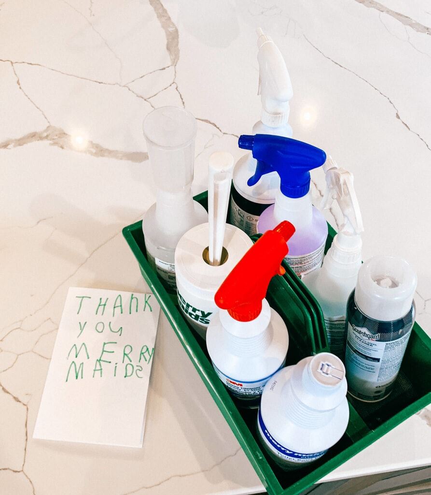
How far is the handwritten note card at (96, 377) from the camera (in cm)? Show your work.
Edge pixels: (109, 289), (89, 444)
Real size ≈ 18.2 cm
Size in pixels = √((109 − 89)² + (444 − 289)²) = 156 px
Focal length ≈ 510 px
Depth = focal length × real size / size in pixels = 510 × 18.2 / 156 = 59.5 cm
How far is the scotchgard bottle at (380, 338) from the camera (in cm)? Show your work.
Edge pixels: (383, 257), (377, 401)
Real size ≈ 11.9 cm
Size in pixels = √((383 − 377)² + (401 − 257)²) = 144 px
Depth = focal length × real size / size in pixels = 510 × 11.9 / 144 = 42.1 cm
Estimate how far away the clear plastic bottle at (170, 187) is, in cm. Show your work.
Edge pixels: (176, 108), (174, 290)
Real size ≈ 17.1 cm
Size in pixels = √((176 − 174)² + (290 − 108)²) = 182 px
Depth = focal length × real size / size in pixels = 510 × 17.1 / 182 = 47.9 cm
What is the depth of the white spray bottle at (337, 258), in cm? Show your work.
Edge pixels: (328, 167), (341, 356)
Real size ≈ 16.9 cm
Size in pixels = √((341 − 328)² + (356 − 167)²) = 189 px
Depth = focal length × real size / size in pixels = 510 × 16.9 / 189 = 45.6 cm
